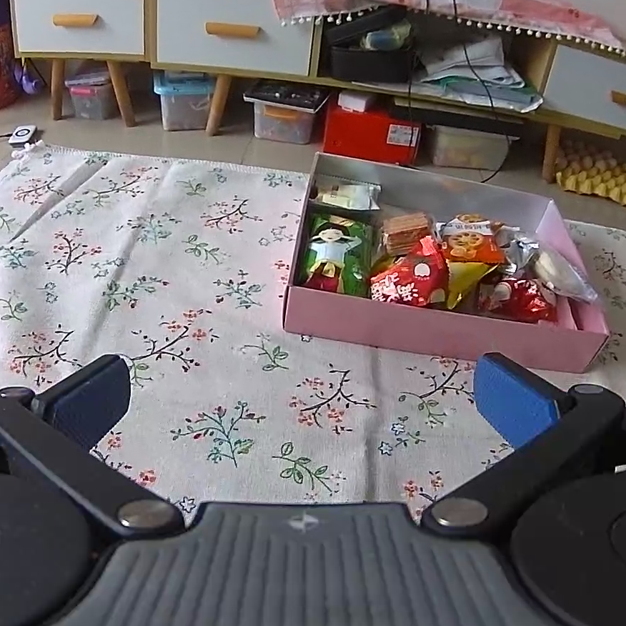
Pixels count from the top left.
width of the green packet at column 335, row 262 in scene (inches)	1.8
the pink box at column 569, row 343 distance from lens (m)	0.353
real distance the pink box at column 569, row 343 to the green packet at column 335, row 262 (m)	0.186
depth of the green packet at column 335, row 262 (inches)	14.7
